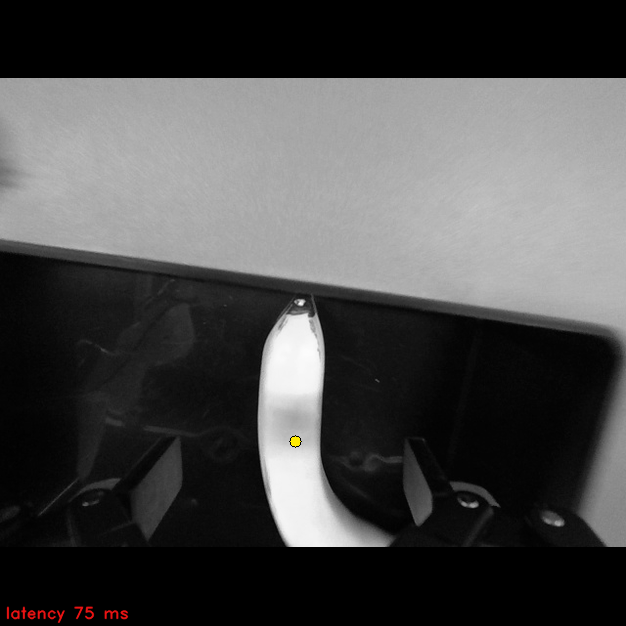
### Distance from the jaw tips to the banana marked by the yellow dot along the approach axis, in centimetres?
Roughly 3.5cm.

